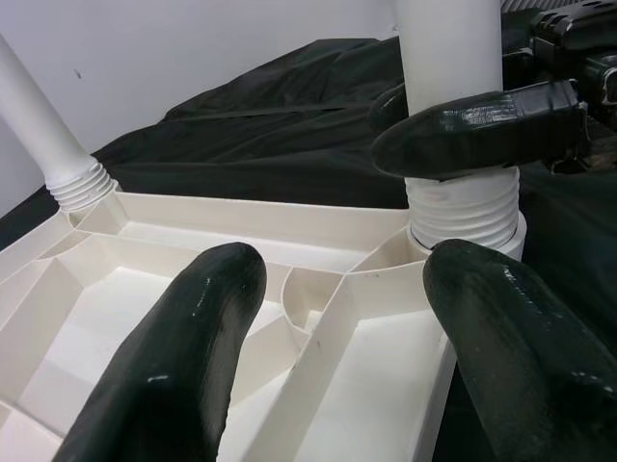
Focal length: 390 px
Depth estimate for the spot at pixel 369,290, please. Use cm.
Answer:
18.7
Compute the norm of the vector from the spot at pixel 120,159 to the spot at pixel 369,290. Use cm.
Answer:
43.7
What's the depth of the spot at pixel 503,289 in this frame? Use cm.
Answer:
6.9
Give me the depth of the spot at pixel 281,74. Use cm.
Answer:
63.9
